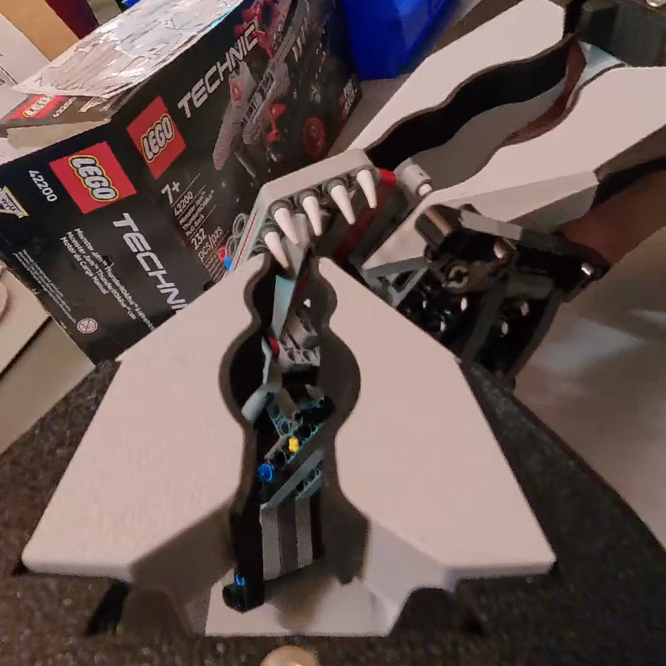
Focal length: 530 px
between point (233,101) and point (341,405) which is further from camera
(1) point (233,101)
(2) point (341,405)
1
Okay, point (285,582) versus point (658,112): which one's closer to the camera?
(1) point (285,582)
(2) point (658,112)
2
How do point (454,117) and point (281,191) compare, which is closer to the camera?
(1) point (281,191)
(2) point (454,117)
1
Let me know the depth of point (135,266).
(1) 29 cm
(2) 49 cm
1
